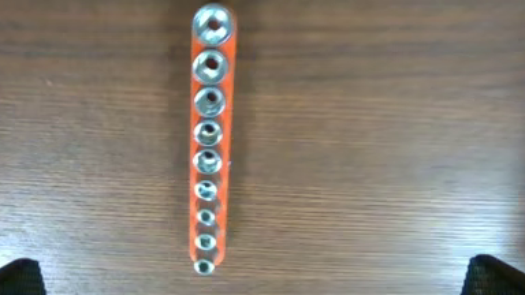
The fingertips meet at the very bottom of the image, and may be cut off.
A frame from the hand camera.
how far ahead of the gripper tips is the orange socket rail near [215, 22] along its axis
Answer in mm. 100
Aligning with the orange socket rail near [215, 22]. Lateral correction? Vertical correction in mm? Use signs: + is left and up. [+16, +32]
